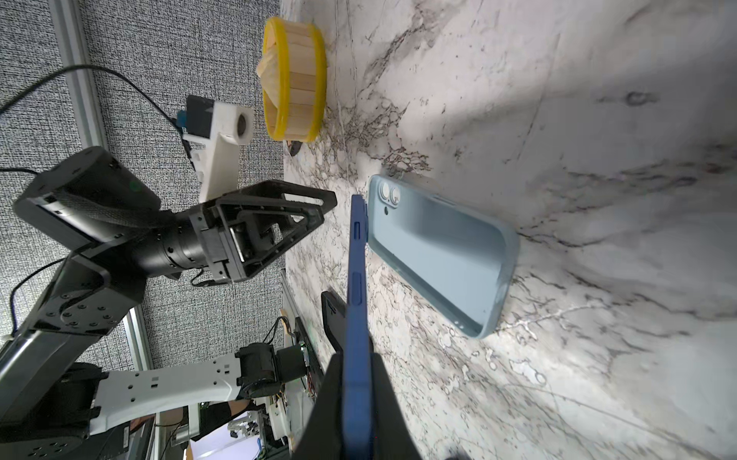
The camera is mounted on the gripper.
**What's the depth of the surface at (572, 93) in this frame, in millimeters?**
114

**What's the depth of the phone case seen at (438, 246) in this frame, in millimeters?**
195

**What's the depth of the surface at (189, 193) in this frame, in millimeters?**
668

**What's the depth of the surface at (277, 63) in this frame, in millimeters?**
344

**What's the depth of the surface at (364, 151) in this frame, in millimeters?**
285

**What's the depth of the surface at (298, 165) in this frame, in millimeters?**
536

